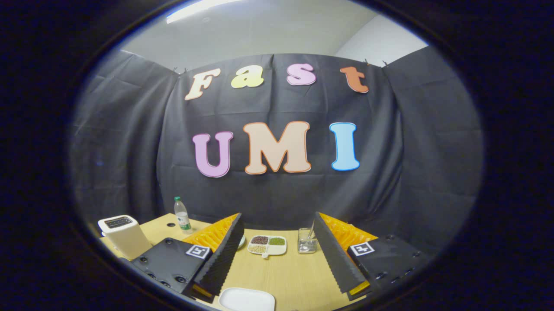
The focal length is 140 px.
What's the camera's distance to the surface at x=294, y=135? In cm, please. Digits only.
75.7
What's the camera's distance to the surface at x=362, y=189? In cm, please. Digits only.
69.6
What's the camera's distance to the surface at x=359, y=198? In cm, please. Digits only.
69.7
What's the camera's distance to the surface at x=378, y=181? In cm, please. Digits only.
70.0
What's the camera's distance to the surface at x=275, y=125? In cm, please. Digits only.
77.4
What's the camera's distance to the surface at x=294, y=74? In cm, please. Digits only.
81.1
